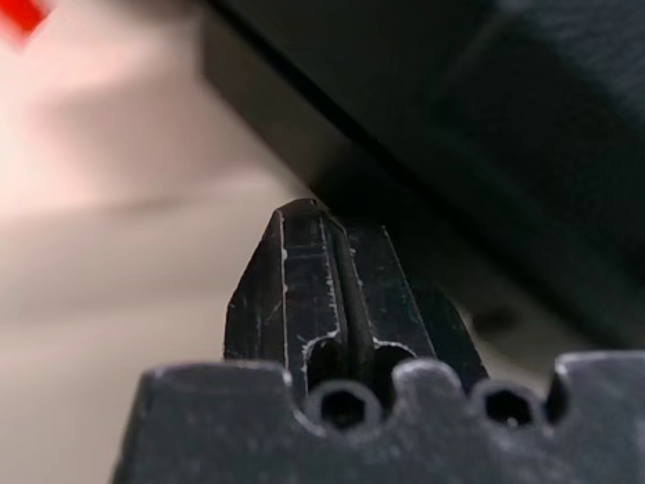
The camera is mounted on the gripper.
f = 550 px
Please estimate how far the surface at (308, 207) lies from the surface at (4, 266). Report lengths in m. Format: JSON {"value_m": 0.051}
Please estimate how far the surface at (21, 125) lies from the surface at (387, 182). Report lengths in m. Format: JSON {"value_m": 0.067}
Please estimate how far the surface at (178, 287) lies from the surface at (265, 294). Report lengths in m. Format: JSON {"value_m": 0.028}
